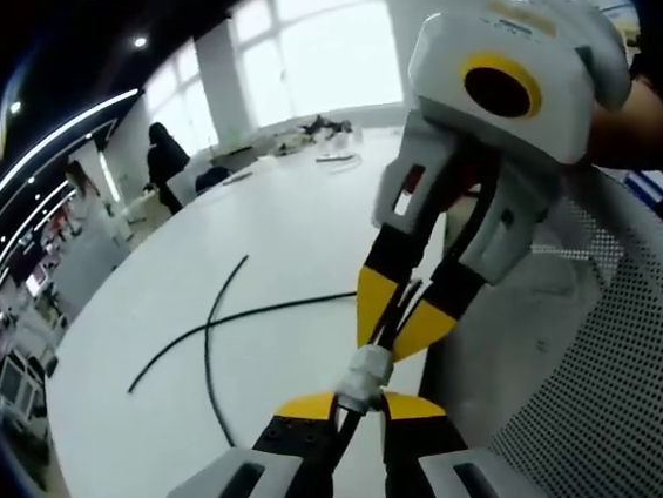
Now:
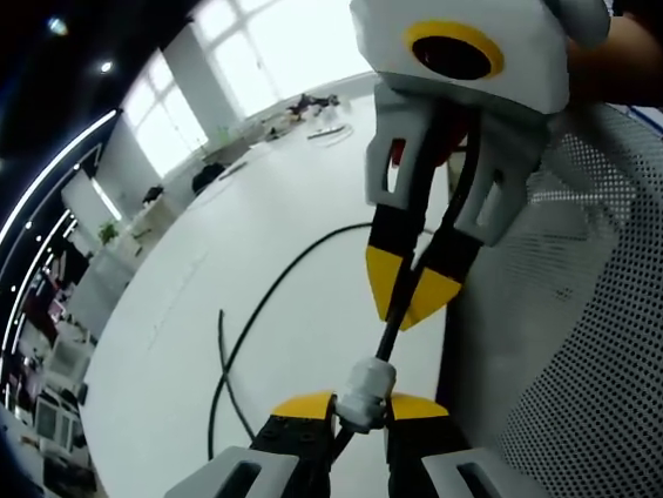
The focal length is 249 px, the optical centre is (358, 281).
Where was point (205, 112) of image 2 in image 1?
[222, 113]
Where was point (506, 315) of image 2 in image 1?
[485, 360]
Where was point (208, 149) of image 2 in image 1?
[216, 151]
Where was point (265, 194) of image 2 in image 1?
[265, 208]
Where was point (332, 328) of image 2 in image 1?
[313, 351]
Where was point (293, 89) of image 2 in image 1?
[309, 109]
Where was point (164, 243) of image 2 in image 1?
[157, 236]
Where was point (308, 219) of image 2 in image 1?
[303, 240]
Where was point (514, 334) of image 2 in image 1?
[491, 379]
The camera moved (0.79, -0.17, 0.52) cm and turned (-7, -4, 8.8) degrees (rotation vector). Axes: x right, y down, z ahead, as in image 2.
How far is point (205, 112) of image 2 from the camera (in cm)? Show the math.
In image 1: (222, 113)
Lens distortion: too large to triangulate
Estimated depth ≈ 195.7 cm
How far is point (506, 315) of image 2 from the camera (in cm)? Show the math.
In image 1: (485, 360)
Lens distortion: too large to triangulate
Estimated depth ≈ 22.9 cm
